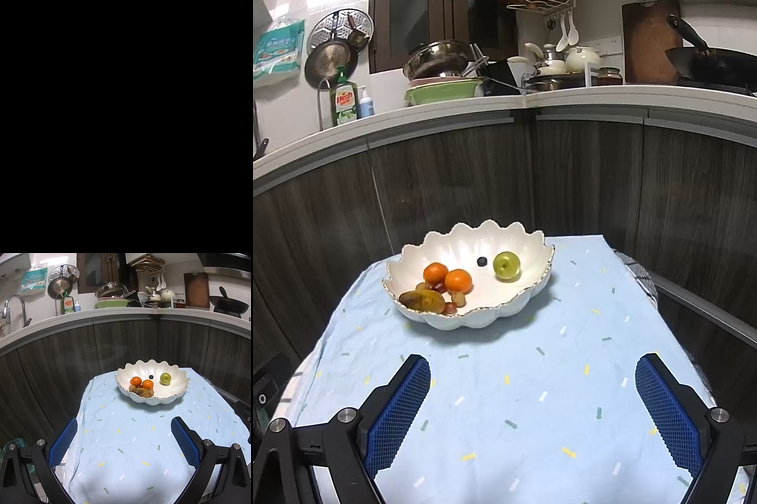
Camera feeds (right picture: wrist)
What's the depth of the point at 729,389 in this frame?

About 395 millimeters.

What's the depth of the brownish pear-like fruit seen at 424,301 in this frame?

About 378 millimeters.

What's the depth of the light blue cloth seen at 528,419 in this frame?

About 254 millimeters.

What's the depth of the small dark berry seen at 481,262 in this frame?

About 534 millimeters.

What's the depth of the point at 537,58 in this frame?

About 1084 millimeters.

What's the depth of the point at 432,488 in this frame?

About 187 millimeters.

